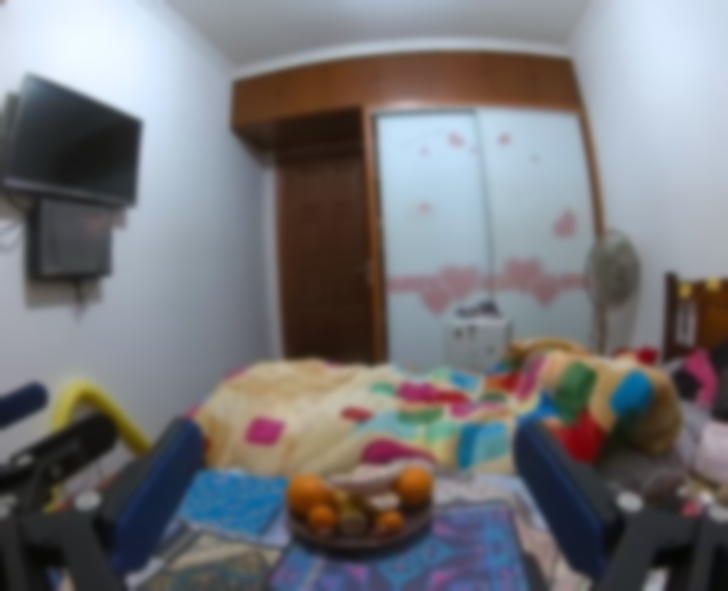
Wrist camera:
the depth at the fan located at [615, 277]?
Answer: About 160 cm
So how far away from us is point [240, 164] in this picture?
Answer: About 265 cm
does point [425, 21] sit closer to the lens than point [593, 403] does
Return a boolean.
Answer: False
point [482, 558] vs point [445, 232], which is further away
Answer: Point [445, 232]
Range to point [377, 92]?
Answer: About 226 cm
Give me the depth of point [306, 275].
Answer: About 307 cm
